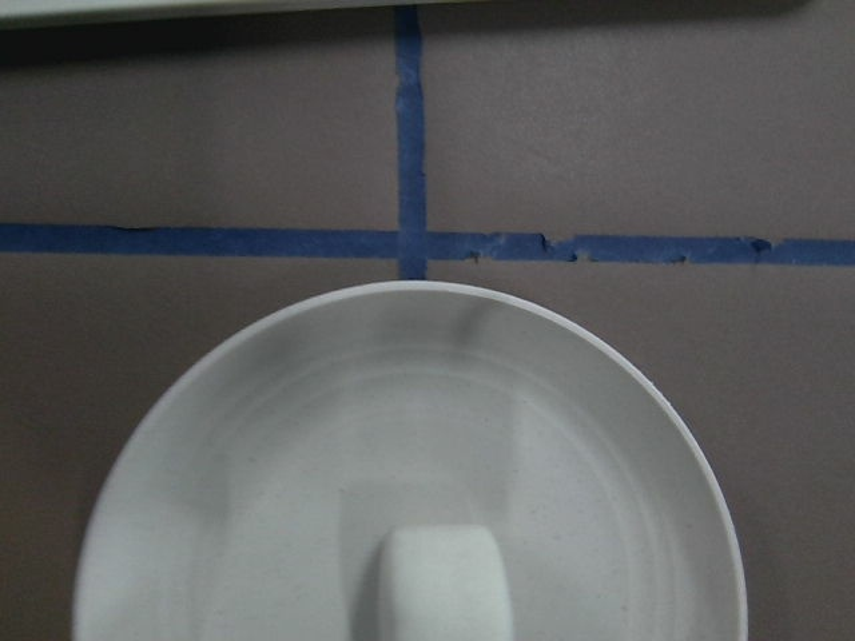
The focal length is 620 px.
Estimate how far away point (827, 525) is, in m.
0.22
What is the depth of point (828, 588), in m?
0.22
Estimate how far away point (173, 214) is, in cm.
21.4
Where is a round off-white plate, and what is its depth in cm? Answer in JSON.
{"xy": [376, 407], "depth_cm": 21.0}
